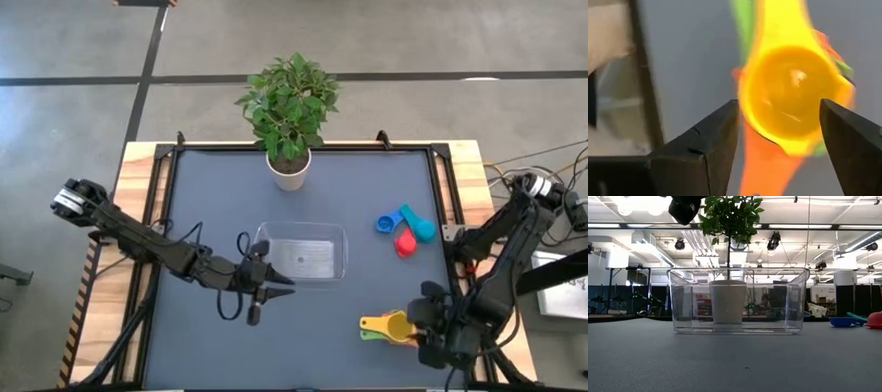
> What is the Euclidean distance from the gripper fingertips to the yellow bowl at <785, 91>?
Around 0.058 metres, I'd say.
